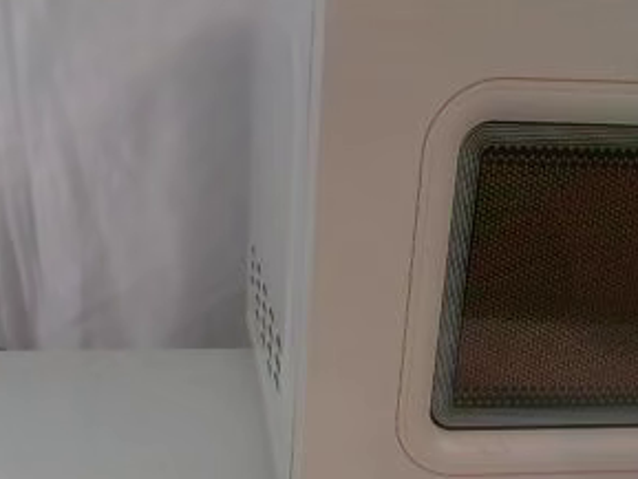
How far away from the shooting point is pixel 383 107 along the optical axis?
12.35 inches

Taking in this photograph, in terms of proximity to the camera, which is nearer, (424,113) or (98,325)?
(424,113)

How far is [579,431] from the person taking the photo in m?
0.367

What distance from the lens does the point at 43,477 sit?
0.436 meters

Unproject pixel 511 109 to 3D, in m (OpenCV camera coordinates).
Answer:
(0.068, -0.045, 0.321)

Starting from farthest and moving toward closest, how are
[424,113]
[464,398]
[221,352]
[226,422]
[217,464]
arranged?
[221,352] > [226,422] > [217,464] > [464,398] > [424,113]

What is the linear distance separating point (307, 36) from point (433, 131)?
0.180 feet

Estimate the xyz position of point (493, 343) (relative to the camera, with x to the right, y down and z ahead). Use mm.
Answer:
(69, 42, 352)

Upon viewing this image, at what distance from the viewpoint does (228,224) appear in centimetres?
66.3

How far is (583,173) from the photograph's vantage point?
0.337 meters

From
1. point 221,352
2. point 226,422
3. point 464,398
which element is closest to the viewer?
point 464,398

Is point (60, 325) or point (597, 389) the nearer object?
point (597, 389)

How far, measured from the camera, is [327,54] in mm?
308

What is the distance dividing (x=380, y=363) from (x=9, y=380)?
31.2cm

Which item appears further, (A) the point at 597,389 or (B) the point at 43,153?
(B) the point at 43,153

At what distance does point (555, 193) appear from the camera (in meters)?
0.338

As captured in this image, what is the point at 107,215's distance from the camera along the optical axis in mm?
650

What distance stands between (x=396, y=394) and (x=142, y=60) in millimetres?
373

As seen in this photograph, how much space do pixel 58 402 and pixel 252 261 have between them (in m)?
0.160

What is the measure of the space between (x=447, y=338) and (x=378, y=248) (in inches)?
1.95

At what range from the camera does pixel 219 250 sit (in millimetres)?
666

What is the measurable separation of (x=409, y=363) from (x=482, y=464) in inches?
2.28

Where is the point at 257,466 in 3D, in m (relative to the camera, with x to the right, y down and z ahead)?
(-0.033, 0.122, 0.460)
